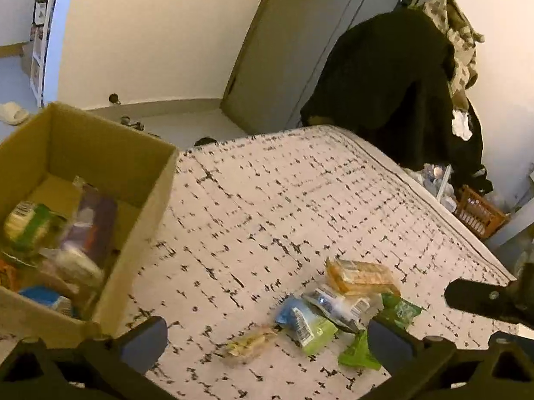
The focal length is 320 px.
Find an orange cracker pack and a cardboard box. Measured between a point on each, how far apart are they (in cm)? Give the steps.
Orange cracker pack: at (361, 277), depth ≈ 32.4 cm
Cardboard box: at (130, 158), depth ≈ 29.2 cm
Offset across the image ≈ 26.3 cm
Depth offset = 32.4 - 29.2 = 3.2 cm
Straight-line distance = √(offset across the image² + depth offset²) = √(26.3² + 3.2²) = 26.5 cm
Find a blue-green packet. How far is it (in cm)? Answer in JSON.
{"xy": [307, 328], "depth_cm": 28.9}
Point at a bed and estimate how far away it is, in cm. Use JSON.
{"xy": [294, 197], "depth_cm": 46.4}
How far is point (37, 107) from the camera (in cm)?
106.8
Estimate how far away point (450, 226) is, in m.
0.60
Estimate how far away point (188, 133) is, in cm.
137.3
